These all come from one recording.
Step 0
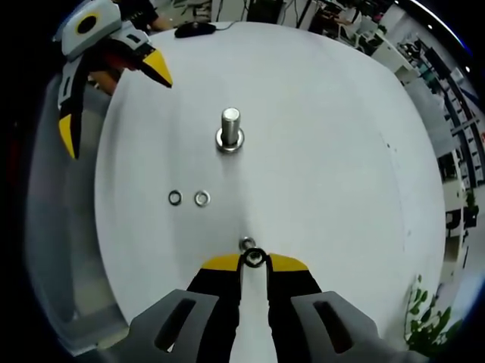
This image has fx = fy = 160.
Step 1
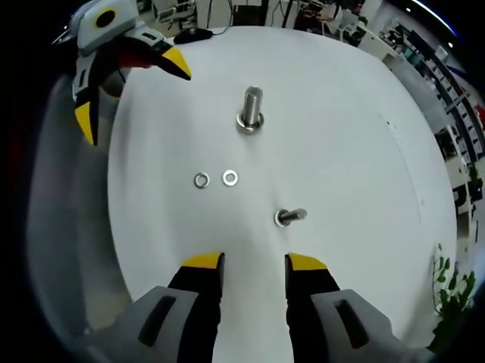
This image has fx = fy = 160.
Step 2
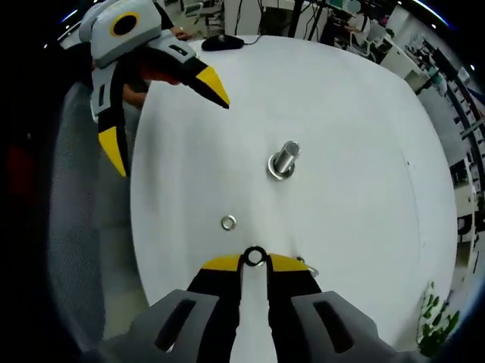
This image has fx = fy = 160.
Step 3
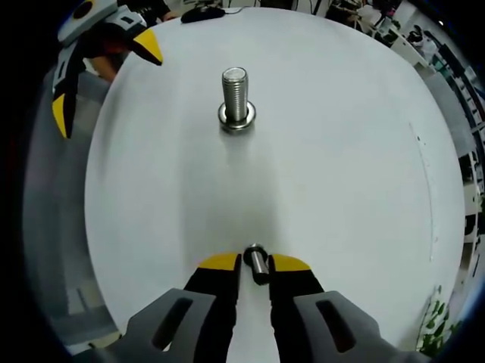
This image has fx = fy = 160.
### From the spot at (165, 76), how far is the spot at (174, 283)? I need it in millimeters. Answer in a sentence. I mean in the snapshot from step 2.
In the real scene, the spot at (165, 76) and the spot at (174, 283) are separated by 263 mm, point to point.

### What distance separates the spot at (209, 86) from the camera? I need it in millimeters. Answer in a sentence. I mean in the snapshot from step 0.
In camera coordinates, the spot at (209, 86) has a depth of 222 mm.

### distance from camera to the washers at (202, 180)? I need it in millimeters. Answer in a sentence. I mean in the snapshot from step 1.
From the lens, the washers at (202, 180) are about 185 mm away.

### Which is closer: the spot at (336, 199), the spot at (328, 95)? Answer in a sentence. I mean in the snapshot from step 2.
In the depth comparison of the spot at (336, 199) and the spot at (328, 95), the closer one is the spot at (336, 199).

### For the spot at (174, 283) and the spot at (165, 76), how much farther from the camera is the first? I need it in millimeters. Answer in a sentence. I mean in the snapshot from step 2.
Relative to the camera, the spot at (174, 283) is deeper than the spot at (165, 76) by 39 mm.

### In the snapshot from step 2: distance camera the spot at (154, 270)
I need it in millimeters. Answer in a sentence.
The picture puts the spot at (154, 270) at a depth of 176 mm.

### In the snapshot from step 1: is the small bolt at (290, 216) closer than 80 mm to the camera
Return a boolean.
false

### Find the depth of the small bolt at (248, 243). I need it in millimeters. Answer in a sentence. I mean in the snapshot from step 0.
The small bolt at (248, 243) appears at a camera distance of 181 mm.

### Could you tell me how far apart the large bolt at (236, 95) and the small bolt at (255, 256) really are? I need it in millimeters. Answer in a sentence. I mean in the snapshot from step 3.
Between the large bolt at (236, 95) and the small bolt at (255, 256), the distance is 125 mm.

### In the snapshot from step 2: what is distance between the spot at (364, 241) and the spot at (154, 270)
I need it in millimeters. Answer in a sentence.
The spot at (154, 270) lies at a distance from the spot at (364, 241) of about 324 mm.

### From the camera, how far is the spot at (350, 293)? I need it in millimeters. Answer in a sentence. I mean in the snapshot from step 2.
The camera's distance to the spot at (350, 293) comes out to 175 mm.

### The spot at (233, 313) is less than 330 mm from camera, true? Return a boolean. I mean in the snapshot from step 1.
true

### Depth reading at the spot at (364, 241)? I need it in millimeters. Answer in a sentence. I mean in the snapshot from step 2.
The camera is separated from the spot at (364, 241) by 198 mm.

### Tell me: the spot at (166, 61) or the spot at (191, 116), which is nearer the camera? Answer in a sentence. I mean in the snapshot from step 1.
Of the spot at (166, 61) and the spot at (191, 116), the lower depth value goes to the spot at (166, 61).

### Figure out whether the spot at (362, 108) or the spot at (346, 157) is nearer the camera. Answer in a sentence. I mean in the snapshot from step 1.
Between the spot at (346, 157) and the spot at (362, 108), the one closer to the camera is the spot at (346, 157).

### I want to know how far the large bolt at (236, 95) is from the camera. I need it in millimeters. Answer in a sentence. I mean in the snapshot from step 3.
The range from the camera to the large bolt at (236, 95) is 103 mm.

